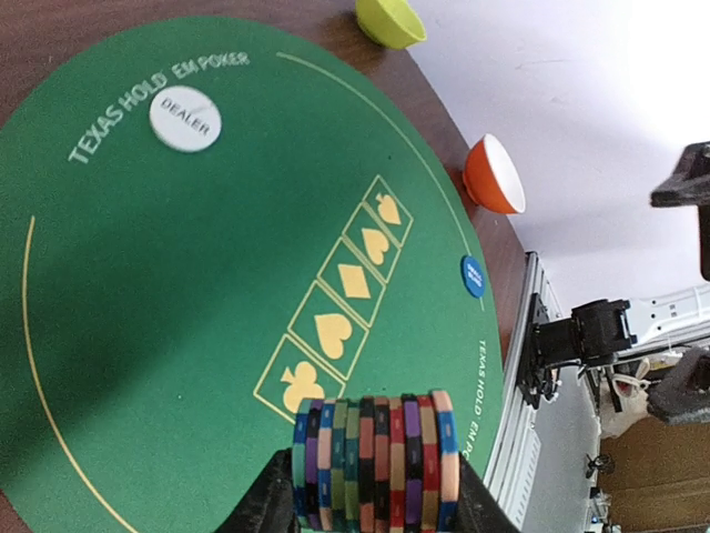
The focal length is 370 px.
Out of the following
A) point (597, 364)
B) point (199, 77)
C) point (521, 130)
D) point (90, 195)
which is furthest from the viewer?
point (521, 130)

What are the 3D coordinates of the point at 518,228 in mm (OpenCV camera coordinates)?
(285, -91, 652)

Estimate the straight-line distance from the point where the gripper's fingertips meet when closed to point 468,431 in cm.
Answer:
26.9

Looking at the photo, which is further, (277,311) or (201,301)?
(277,311)

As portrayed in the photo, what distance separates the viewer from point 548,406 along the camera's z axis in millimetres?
512

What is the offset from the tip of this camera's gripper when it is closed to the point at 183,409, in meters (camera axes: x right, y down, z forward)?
(-0.087, 0.010, 0.062)

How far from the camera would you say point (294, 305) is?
22.3 cm

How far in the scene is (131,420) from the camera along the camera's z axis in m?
0.136

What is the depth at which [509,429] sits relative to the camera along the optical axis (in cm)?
39.7

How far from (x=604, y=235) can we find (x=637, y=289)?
151 mm

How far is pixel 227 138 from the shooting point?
217 millimetres

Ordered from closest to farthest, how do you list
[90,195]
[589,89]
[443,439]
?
[443,439], [90,195], [589,89]

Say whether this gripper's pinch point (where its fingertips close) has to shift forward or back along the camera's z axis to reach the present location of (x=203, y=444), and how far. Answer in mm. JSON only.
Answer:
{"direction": "forward", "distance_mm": 64}

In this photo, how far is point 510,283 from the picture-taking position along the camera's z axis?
51.5cm

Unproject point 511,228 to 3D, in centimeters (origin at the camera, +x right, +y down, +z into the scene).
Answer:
(24.6, -8.3, 59.3)

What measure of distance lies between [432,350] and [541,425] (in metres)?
0.295

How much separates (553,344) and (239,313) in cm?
44.3

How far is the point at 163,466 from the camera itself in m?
0.139

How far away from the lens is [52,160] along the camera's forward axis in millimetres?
132

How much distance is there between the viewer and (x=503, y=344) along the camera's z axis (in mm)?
439

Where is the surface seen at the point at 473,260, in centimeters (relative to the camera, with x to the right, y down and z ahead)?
(12.5, -2.0, 42.1)

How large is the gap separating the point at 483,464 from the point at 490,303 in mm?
192

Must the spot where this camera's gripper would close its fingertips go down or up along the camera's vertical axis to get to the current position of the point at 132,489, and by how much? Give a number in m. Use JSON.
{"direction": "down", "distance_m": 0.041}

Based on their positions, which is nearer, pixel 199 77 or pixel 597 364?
pixel 199 77

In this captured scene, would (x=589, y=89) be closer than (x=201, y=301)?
No

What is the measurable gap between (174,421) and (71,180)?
0.127 m
